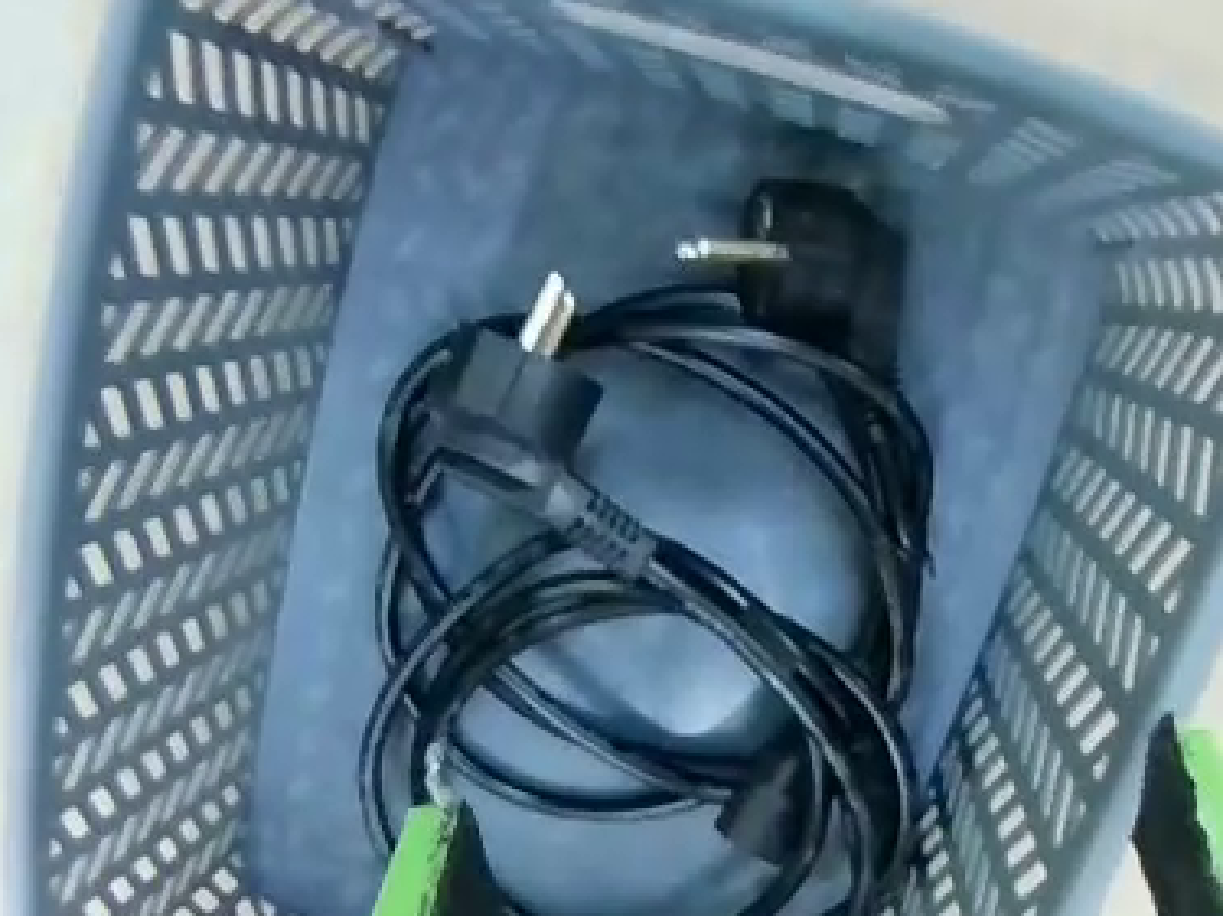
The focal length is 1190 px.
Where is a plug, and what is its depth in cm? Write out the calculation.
Position in the image: (820, 262)
Endpoints: (778, 330), (835, 187)
Size in the image = sqrt((835 - 778)^2 + (330 - 187)^2) = 154 px
Physical size: about 3.7 cm
Distance from the camera = focal length * physical size / size in the image = 1190 * 3.7 / 154 = 28.6 cm
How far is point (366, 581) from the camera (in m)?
0.346
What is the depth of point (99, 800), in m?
0.275
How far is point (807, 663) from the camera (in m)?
0.293
